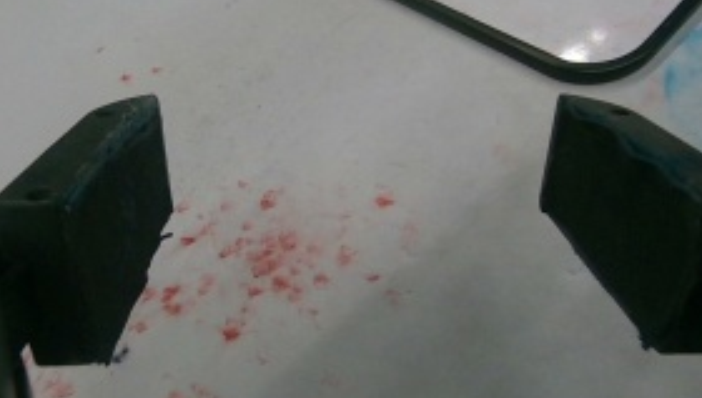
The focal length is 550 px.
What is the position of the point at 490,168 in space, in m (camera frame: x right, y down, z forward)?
(0.036, -0.008, 0.143)

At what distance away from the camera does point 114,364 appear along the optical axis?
139mm

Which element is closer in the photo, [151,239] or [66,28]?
[151,239]

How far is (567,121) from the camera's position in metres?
0.099

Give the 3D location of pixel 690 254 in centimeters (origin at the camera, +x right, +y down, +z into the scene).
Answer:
(4.5, 0.7, 7.4)

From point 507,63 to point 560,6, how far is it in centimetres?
2.4

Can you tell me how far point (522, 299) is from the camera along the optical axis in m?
0.126

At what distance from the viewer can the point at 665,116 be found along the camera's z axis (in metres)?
0.139

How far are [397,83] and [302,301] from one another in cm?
7.1

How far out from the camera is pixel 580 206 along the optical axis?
9.7 centimetres

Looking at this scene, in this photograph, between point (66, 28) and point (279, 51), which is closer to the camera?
point (279, 51)

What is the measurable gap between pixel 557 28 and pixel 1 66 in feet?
0.691

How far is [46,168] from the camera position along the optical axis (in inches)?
3.08

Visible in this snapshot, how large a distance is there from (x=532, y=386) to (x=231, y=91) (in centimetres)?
12.3

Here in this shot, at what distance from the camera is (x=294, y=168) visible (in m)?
0.156

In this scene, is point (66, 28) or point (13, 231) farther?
point (66, 28)

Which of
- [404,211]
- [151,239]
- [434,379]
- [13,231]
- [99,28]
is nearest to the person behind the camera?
[13,231]

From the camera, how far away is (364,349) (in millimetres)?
127

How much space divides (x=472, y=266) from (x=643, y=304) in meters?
0.050

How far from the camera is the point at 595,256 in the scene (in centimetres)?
9.5

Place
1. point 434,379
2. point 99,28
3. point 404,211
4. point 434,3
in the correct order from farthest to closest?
point 99,28 > point 434,3 > point 404,211 > point 434,379

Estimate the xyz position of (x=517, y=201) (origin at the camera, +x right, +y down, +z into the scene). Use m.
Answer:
(0.041, 0.000, 0.137)

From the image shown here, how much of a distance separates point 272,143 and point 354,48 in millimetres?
42
